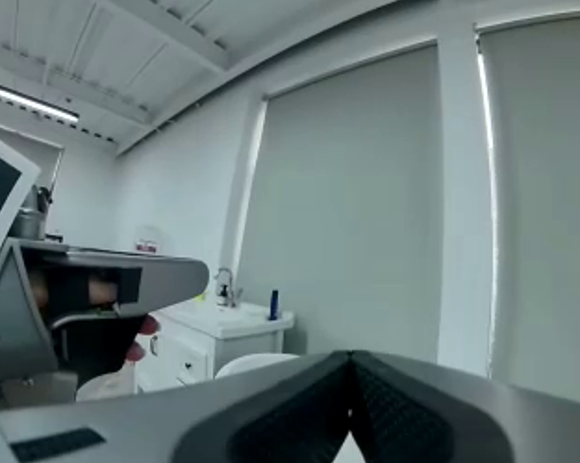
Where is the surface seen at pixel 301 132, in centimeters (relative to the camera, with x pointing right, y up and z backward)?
(7.0, 75.9, -207.8)

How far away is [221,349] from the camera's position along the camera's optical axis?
4.202ft

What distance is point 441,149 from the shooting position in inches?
51.50

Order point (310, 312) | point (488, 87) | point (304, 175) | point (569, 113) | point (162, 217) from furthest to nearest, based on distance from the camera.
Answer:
point (162, 217) > point (304, 175) > point (310, 312) > point (488, 87) > point (569, 113)

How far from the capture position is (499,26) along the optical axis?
1.106 m

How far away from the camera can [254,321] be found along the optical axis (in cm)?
149.3

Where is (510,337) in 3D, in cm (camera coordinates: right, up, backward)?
(93.7, -49.0, -94.7)

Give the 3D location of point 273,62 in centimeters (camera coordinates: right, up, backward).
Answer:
(-19.6, 149.8, -227.4)

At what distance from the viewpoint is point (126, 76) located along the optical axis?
9.553ft

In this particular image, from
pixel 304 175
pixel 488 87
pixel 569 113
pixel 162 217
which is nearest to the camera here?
pixel 569 113

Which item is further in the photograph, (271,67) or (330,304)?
(271,67)

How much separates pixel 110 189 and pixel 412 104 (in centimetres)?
550.4

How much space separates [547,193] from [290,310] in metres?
1.611

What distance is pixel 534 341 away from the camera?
0.870 m

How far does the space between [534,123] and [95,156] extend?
6277 mm

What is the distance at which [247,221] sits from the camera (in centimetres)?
229.7

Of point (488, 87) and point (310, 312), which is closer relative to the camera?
point (488, 87)

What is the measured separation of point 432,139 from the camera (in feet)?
4.434

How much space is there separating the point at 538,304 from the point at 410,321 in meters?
0.610

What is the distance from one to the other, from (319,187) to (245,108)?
1.133m

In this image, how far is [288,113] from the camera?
2233 mm

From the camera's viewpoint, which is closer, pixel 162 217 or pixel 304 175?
pixel 304 175

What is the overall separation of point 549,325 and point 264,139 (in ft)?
7.720
